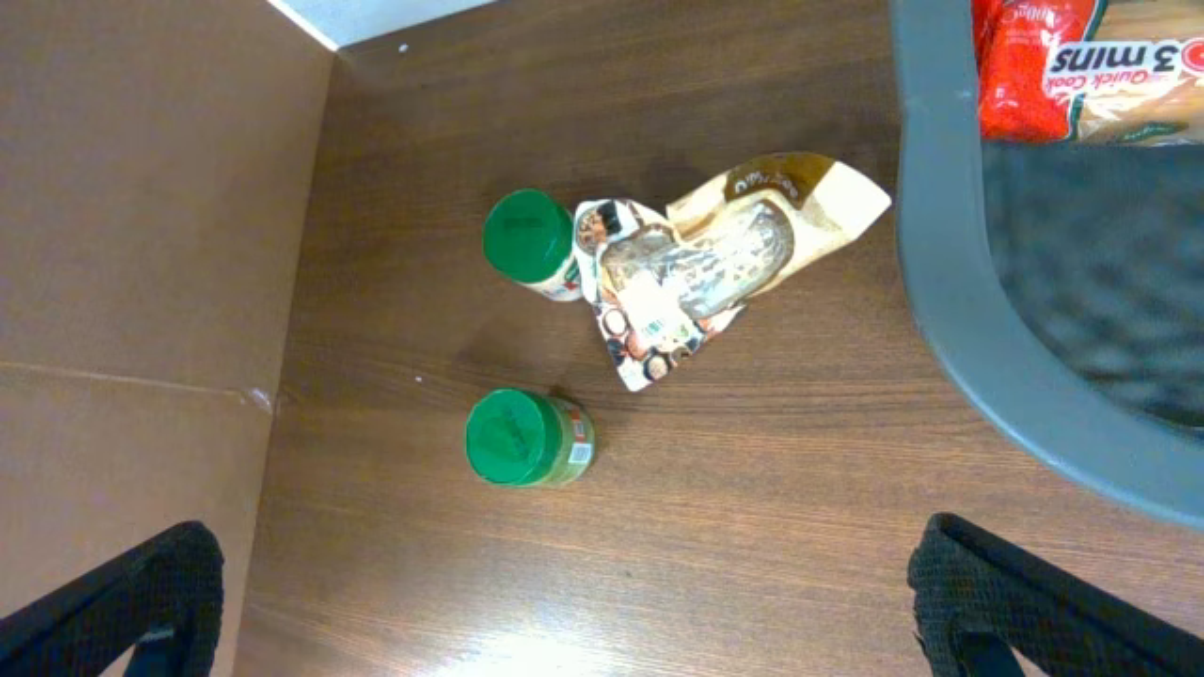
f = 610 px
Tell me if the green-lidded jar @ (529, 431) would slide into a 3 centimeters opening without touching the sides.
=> No.
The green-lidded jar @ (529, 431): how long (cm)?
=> 9.3
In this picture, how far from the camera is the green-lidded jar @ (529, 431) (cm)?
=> 41.0
